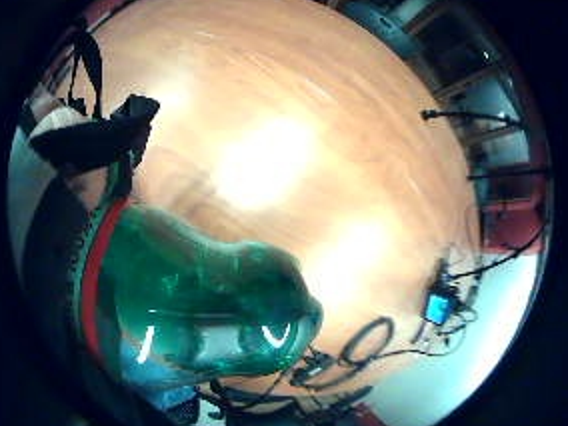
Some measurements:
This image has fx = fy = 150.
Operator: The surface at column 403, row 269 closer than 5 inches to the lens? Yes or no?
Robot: No.
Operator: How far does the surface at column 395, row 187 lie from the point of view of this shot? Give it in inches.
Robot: Roughly 11 inches.
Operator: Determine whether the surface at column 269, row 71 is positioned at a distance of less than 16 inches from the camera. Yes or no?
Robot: Yes.
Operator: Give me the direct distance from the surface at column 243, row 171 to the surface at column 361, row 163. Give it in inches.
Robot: Roughly 8 inches.
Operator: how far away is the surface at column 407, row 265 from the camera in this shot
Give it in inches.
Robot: Roughly 12 inches.
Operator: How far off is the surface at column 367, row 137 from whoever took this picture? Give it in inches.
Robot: Roughly 10 inches.
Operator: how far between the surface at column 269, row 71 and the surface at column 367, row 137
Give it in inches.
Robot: Roughly 9 inches.
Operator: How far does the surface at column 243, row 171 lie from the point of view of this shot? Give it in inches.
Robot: Roughly 7 inches.
